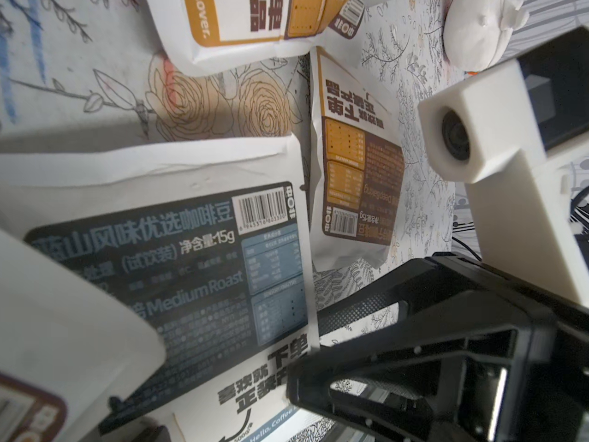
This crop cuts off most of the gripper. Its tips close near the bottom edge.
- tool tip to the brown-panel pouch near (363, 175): 12.2 cm
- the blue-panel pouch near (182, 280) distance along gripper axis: 1.8 cm
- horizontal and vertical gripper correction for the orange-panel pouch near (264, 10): Left: 1.0 cm; up: 11.1 cm
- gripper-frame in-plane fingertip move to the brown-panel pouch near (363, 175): Right: 3.6 cm; up: 5.1 cm
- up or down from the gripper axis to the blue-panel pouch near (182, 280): Up
